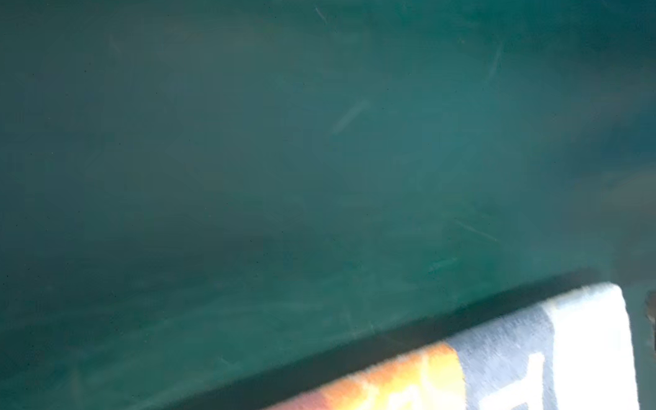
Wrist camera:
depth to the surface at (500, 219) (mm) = 213
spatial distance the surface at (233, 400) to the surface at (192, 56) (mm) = 121
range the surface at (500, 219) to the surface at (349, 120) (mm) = 94
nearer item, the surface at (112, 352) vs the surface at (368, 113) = surface at (112, 352)
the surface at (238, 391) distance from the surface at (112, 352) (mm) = 44
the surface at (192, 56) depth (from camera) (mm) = 168
